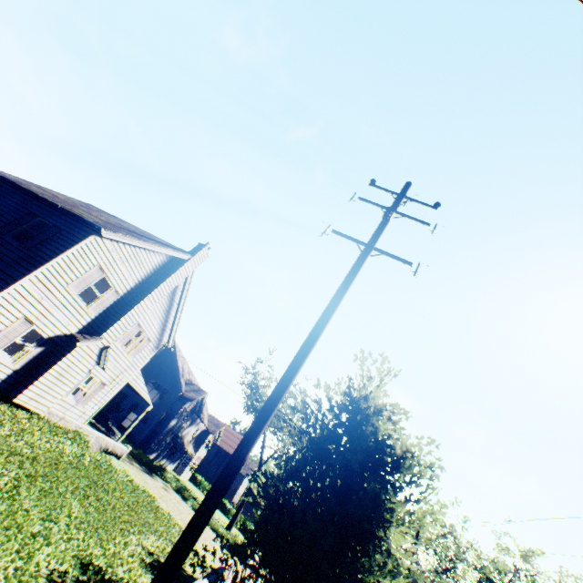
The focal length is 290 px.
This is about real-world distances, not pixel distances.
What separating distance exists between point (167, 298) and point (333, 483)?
54.0 feet

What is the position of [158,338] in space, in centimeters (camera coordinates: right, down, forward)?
(-921, 326, 2025)

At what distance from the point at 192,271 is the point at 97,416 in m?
19.4

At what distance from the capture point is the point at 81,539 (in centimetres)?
938

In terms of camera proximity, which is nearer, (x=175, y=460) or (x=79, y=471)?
(x=79, y=471)

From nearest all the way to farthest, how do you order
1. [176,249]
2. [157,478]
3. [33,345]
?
[33,345] → [176,249] → [157,478]

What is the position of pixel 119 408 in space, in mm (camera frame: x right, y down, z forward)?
(-18997, 12950, 32250)

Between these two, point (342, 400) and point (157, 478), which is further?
point (157, 478)

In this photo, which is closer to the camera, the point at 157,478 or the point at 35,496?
the point at 35,496

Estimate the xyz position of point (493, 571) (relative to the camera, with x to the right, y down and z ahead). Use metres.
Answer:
(19.04, 26.43, 27.50)

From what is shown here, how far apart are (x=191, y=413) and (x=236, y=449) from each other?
36.2m

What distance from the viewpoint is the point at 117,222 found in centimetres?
1808

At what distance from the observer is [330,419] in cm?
716

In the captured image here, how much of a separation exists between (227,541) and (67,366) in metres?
13.3

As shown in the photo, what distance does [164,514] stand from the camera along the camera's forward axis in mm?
19266

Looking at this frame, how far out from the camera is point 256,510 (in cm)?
6700

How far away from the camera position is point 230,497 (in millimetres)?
71062

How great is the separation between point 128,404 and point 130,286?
22849mm

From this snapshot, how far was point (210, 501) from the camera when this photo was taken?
358cm

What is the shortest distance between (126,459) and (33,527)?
18814 mm

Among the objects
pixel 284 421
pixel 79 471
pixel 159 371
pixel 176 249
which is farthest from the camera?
pixel 159 371

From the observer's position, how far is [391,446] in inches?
261

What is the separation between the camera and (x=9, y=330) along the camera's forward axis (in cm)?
1165
